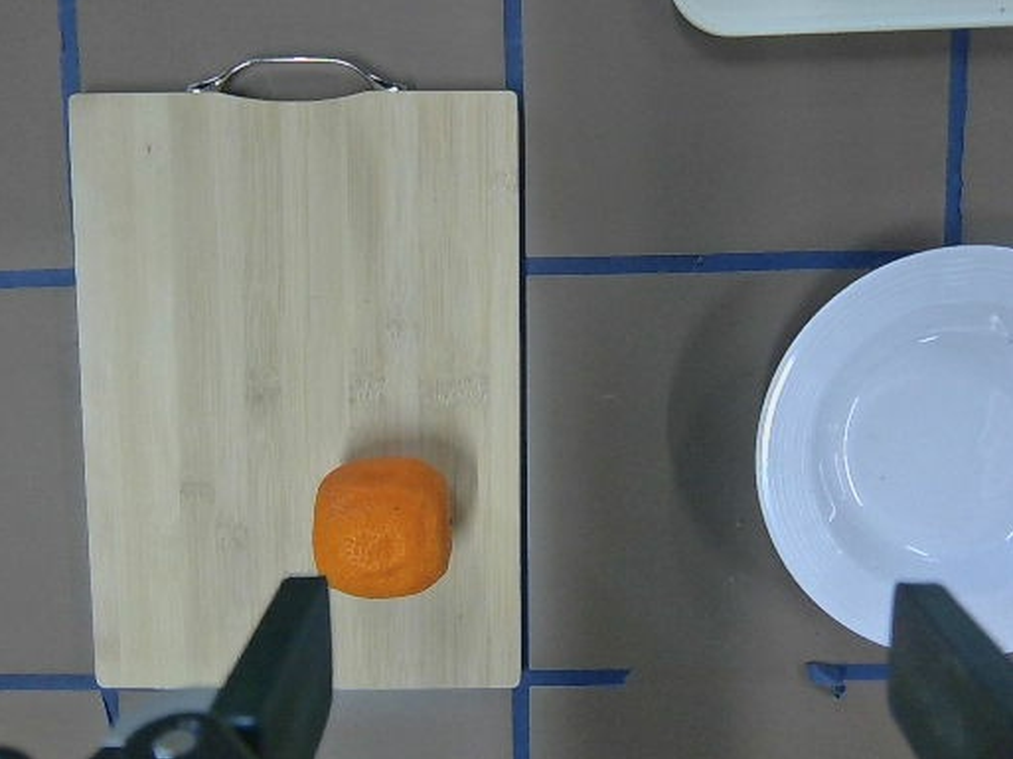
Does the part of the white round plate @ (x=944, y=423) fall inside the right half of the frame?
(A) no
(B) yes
(B) yes
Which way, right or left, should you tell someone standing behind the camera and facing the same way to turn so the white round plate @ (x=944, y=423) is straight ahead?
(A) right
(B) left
(A) right
